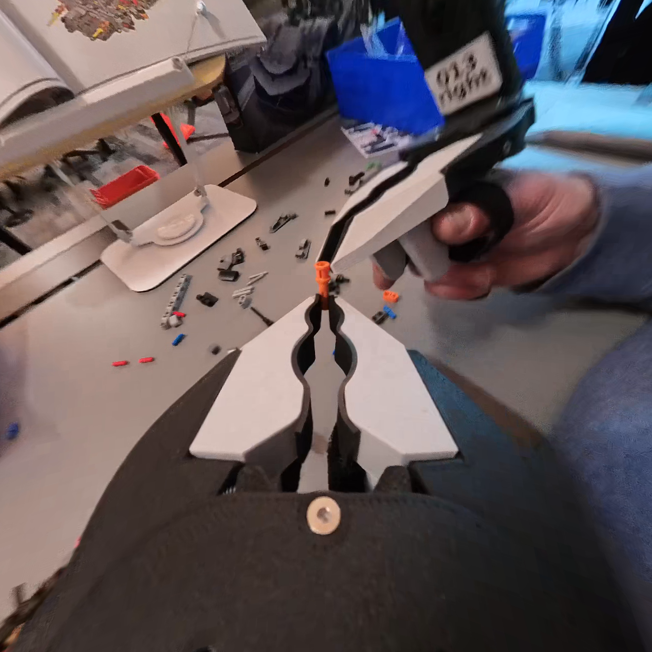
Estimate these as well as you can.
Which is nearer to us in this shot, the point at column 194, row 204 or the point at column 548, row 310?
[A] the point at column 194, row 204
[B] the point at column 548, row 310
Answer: [B] the point at column 548, row 310
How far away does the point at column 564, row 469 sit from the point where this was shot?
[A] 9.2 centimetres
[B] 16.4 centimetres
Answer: [B] 16.4 centimetres
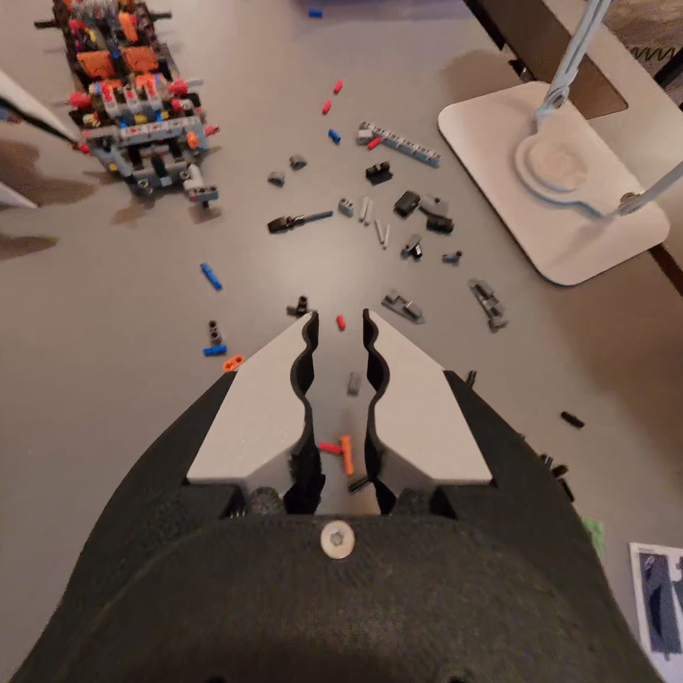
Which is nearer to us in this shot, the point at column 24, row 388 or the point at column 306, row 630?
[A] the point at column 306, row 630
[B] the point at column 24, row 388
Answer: [A] the point at column 306, row 630
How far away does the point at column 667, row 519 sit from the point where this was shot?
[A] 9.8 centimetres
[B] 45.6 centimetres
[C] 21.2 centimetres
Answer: [C] 21.2 centimetres
